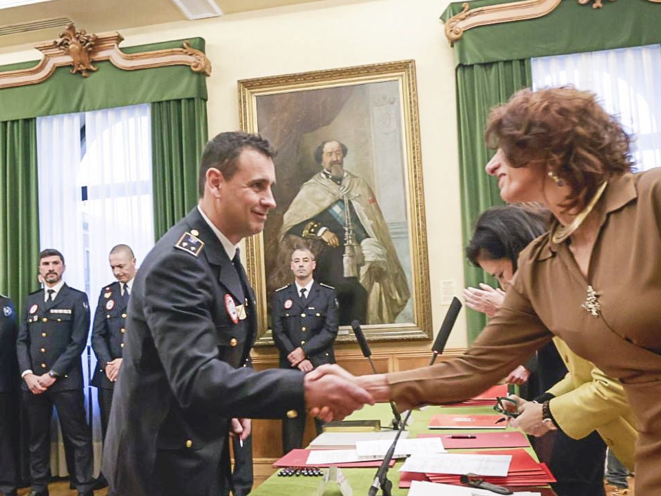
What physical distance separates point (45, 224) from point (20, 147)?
72 cm

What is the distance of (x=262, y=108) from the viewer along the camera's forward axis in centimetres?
615

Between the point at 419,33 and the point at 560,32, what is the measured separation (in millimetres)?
1083

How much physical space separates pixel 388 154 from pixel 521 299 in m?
4.22

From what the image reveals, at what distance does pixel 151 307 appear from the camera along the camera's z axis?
65.2 inches

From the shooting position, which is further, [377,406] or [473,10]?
[473,10]

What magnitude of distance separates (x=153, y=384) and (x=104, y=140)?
511 centimetres

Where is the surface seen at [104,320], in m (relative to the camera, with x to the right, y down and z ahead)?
(-1.78, 0.58, 5.71)

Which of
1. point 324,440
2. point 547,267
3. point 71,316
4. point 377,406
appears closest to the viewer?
point 547,267

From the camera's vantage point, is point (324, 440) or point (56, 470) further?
point (56, 470)

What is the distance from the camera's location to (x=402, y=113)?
5.92 meters

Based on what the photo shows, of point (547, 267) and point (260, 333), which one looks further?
point (260, 333)

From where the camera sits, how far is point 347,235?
19.3 feet

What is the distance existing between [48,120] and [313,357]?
10.6 ft

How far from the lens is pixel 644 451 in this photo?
1.41 meters

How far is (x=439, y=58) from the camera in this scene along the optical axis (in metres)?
5.97

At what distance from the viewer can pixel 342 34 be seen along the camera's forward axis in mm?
6138

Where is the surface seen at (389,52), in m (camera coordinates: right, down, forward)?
(0.48, -1.58, 6.04)

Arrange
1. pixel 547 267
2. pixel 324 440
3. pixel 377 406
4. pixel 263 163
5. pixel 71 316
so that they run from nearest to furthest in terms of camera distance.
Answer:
pixel 547 267 → pixel 263 163 → pixel 324 440 → pixel 377 406 → pixel 71 316

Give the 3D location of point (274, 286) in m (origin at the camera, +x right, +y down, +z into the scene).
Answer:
(-0.46, 0.32, 5.96)

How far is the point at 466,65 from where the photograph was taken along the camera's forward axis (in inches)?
228

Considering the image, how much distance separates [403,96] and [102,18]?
266 cm

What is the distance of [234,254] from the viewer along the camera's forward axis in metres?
1.98
